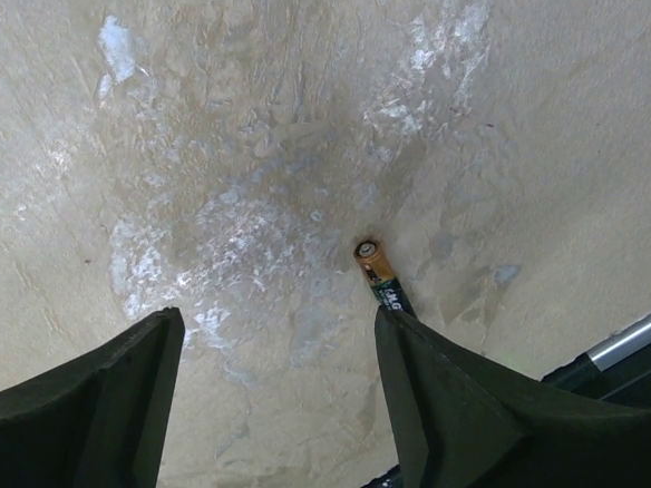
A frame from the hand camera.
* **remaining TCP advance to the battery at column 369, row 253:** 2 centimeters.
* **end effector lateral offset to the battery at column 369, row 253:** Right by 3 centimeters.
